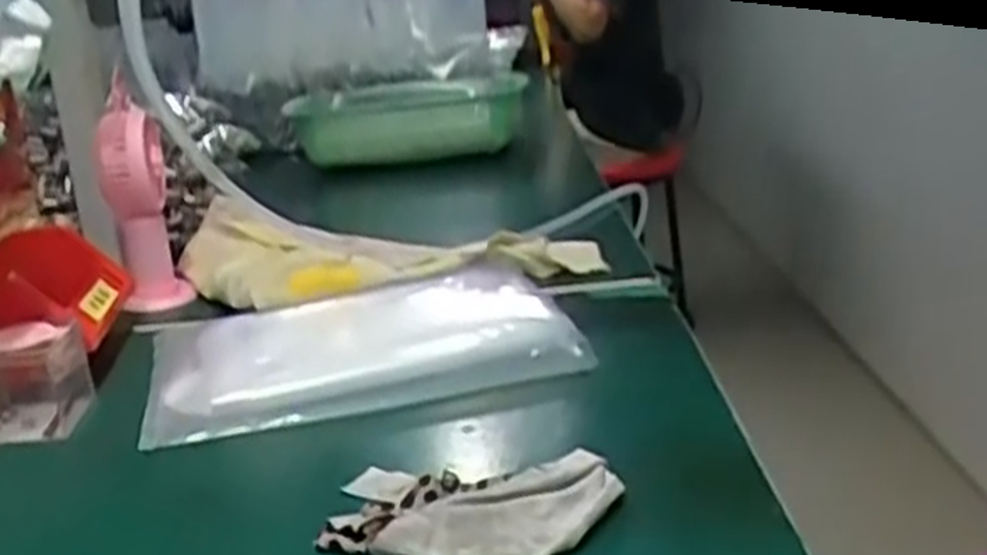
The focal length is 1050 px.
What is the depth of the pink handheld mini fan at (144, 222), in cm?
81.4
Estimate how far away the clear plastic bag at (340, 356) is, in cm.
67.2
